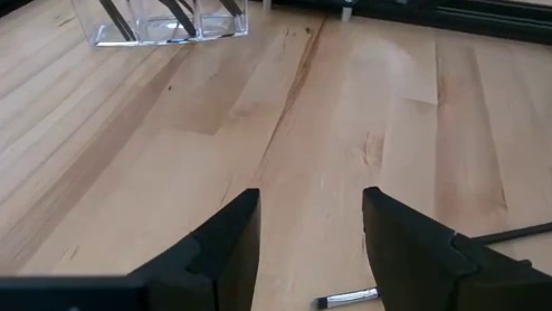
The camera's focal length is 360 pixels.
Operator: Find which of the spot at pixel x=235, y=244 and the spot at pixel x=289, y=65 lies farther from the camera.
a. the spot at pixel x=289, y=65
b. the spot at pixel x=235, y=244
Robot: a
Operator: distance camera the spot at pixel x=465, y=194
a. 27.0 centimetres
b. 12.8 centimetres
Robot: a
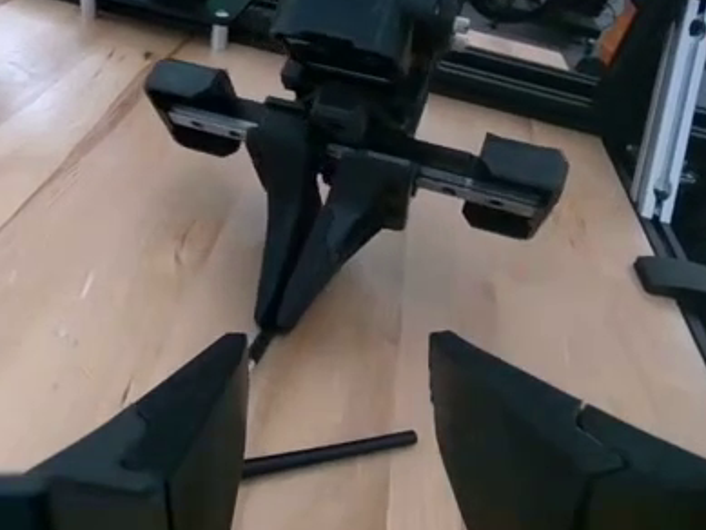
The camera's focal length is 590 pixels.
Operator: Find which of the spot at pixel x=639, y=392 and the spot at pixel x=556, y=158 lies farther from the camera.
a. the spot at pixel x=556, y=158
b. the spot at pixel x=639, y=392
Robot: b
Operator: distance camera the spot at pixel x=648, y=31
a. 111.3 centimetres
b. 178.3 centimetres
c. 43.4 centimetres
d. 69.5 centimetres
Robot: c
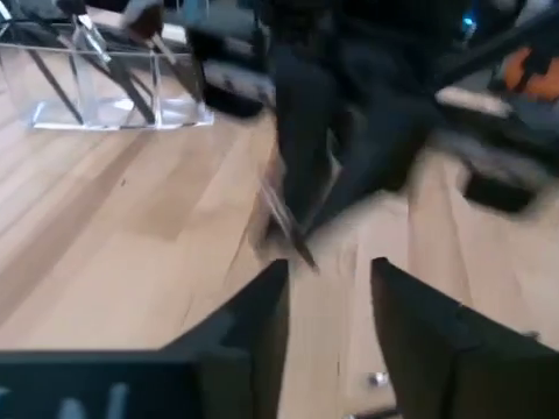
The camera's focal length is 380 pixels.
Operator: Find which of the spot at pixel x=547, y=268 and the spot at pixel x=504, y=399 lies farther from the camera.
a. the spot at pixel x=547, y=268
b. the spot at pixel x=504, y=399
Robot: a
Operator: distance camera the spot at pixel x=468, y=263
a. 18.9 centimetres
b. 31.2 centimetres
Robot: b
